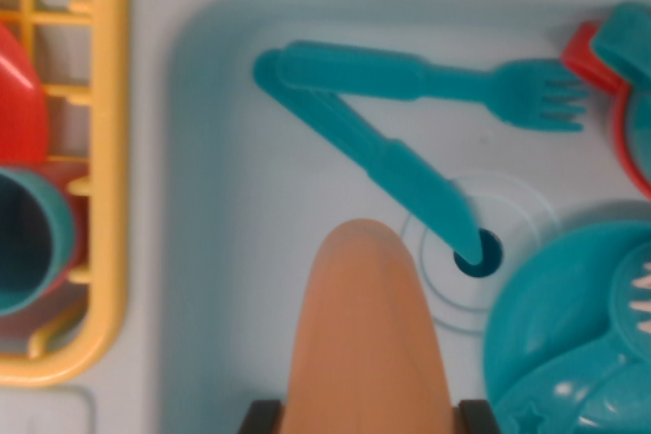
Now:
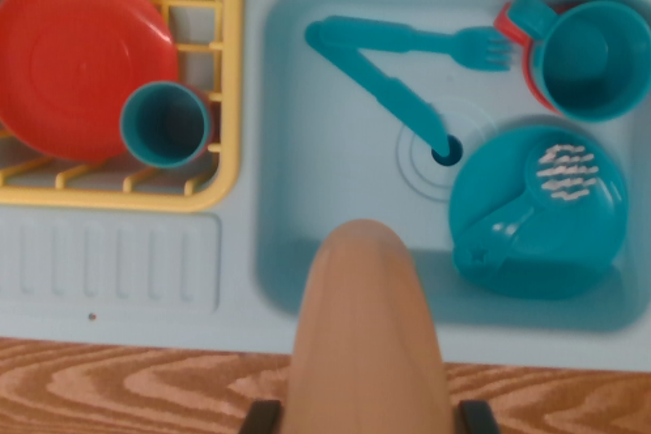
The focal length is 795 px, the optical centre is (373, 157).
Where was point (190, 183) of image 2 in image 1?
[39, 336]
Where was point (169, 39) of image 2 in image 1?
[29, 80]
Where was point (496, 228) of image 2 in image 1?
[561, 390]
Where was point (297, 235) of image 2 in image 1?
[241, 385]
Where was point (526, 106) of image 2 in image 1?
[608, 188]
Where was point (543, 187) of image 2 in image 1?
[640, 328]
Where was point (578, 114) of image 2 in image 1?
out of view
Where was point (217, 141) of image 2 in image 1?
[85, 264]
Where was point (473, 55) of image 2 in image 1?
[522, 105]
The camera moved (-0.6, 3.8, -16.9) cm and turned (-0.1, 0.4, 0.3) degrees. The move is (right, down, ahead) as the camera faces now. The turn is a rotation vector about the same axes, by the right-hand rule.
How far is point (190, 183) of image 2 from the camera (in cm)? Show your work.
Same point in image 1: (39, 336)
Lens distortion: small
Without the rotation = (39, 336) rotated by (0.1, -0.4, -0.3) degrees = (34, 337)
Parallax in x = 34 - 190 = -156 px
Pixels from centre = 34 - 373 = -339 px
Depth = (focal length × move right - pixels from centre × move ahead) / parallax = (795 × (-0.6) - (-339) × (-16.9)) / (-156) = (-477 - 5729.1) / (-156) = -6206.1 / (-156) = 39.8 cm
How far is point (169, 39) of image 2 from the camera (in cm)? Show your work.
Same point in image 1: (29, 80)
Lens distortion: small
Without the rotation = (29, 80) rotated by (0.1, -0.4, -0.3) degrees = (22, 80)
Parallax in x = 22 - 169 = -147 px
Pixels from centre = 22 - 373 = -351 px
Depth = (focal length × move right - pixels from centre × move ahead) / parallax = (795 × (-0.6) - (-351) × (-16.9)) / (-147) = (-477 - 5931.9) / (-147) = -6408.9 / (-147) = 43.6 cm
